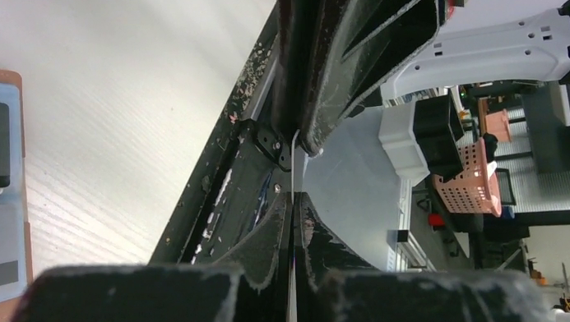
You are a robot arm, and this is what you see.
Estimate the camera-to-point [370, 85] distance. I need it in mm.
147 mm
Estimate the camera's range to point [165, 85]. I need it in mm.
349 mm
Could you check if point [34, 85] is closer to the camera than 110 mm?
no
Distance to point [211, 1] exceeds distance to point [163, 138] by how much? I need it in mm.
80 mm
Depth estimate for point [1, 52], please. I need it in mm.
242 mm
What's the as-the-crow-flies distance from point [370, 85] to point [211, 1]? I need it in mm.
337 mm
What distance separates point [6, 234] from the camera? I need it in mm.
225 mm
